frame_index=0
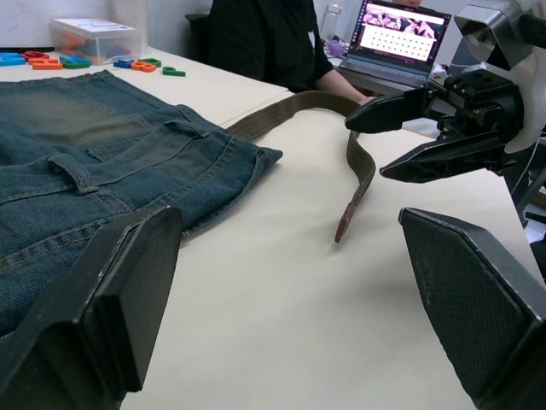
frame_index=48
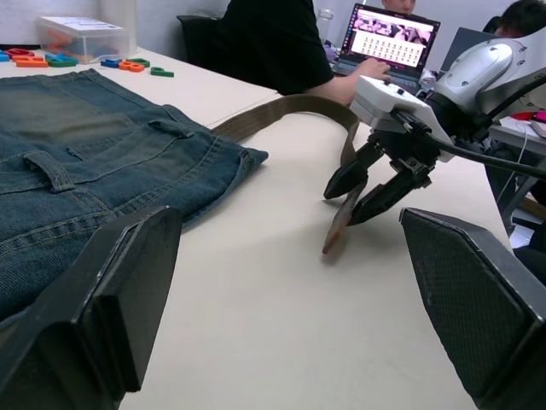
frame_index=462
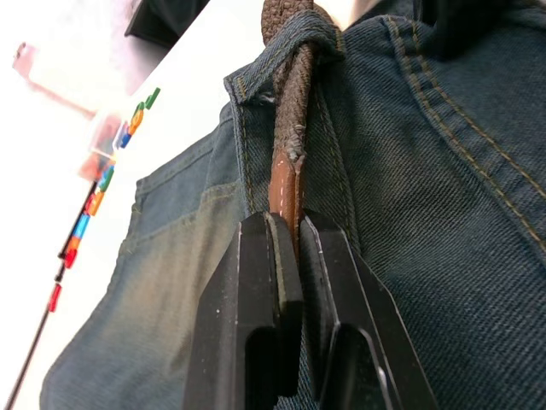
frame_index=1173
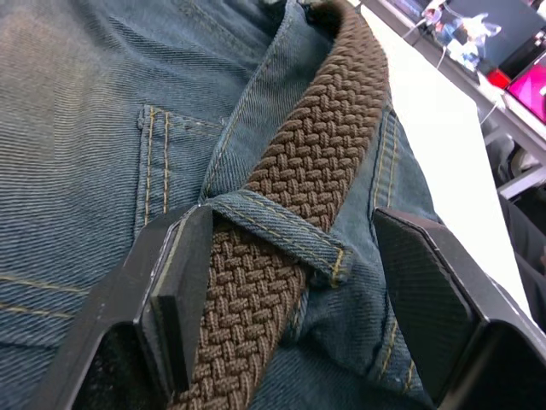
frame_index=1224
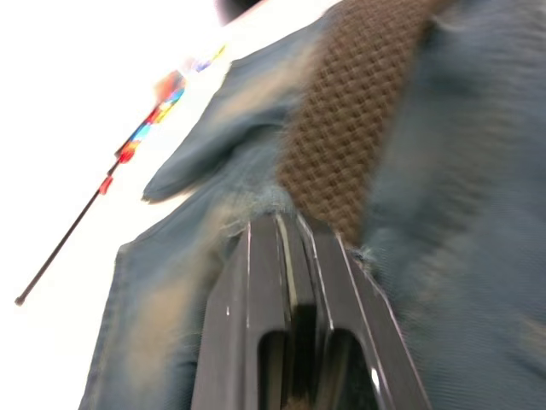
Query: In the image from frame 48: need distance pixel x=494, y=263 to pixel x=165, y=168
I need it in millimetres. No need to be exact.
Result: 298 mm
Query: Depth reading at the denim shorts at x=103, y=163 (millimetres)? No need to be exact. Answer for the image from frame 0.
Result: 311 mm
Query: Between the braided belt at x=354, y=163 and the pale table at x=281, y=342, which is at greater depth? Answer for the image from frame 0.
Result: the braided belt
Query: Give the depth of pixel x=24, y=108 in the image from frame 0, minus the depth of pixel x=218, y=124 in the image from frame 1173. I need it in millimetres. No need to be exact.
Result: 252 mm
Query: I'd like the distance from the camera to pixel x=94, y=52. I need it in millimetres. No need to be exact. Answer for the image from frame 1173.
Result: 130 mm
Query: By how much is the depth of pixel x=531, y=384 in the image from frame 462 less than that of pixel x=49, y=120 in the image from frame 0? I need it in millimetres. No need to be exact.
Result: 306 mm
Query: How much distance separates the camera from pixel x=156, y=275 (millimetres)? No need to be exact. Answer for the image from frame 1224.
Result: 279 mm
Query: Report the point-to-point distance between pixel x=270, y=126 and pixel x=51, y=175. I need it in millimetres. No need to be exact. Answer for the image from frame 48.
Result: 305 mm
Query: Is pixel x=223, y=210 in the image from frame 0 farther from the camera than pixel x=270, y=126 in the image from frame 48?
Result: no
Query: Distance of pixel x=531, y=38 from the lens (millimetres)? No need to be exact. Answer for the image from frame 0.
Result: 198 mm
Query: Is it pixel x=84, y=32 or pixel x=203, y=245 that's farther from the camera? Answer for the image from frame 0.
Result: pixel x=84, y=32
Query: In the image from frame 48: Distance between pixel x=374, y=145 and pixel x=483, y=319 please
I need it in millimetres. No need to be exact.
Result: 256 mm
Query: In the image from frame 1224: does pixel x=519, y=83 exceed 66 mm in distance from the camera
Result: yes
